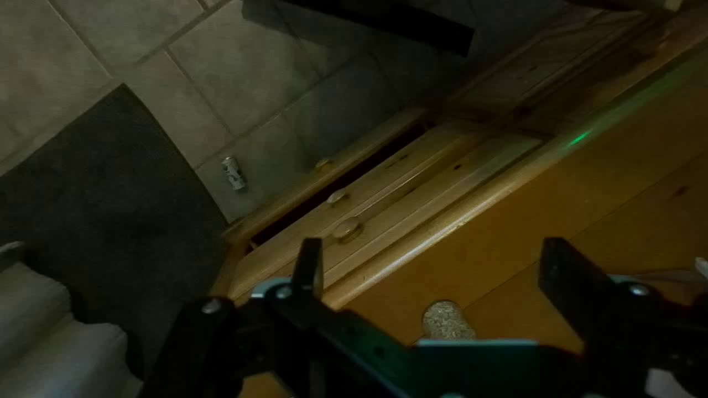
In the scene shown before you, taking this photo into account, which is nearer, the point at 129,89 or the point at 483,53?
the point at 129,89

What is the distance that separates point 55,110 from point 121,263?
1.552 feet

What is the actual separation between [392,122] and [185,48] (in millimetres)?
622

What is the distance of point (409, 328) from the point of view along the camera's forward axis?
416 mm

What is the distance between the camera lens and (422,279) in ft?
1.324

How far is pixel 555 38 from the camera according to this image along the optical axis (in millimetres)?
963

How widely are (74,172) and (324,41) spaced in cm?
80.4

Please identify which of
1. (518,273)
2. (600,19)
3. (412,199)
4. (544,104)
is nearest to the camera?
(518,273)

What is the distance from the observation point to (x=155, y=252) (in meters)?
1.241

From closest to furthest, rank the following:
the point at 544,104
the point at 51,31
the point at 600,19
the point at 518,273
1. the point at 518,273
2. the point at 544,104
3. the point at 600,19
4. the point at 51,31

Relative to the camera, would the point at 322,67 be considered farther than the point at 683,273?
Yes

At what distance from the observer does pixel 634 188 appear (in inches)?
15.57

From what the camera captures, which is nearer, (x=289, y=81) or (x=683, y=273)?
(x=683, y=273)

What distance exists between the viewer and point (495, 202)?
39.1 centimetres

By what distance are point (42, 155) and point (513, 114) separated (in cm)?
122.6

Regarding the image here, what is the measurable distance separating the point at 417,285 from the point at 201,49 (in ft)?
3.357

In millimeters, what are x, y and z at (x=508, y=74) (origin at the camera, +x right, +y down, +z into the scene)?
(351, -291, 936)

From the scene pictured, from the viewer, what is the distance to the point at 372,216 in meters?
0.602

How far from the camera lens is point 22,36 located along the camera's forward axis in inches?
42.81

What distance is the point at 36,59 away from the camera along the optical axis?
3.619ft

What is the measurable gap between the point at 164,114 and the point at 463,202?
1.038 meters

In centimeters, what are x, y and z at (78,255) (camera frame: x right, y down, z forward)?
(-83.4, 16.4, 121.8)

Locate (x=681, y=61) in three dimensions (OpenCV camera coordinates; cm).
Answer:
(30.9, -13.3, 38.6)
